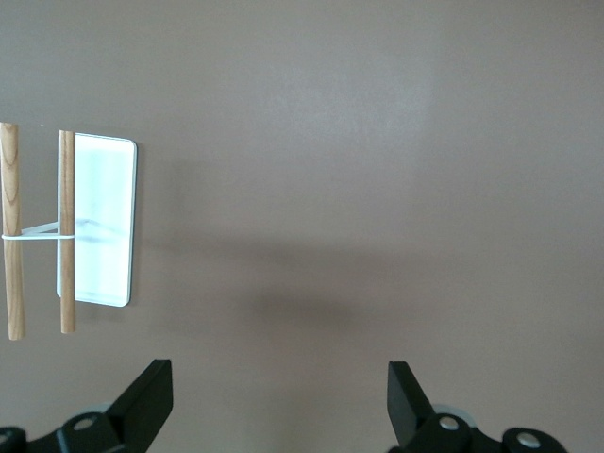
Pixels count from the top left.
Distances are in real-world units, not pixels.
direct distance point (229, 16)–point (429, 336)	50.9 cm
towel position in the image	No towel in this image
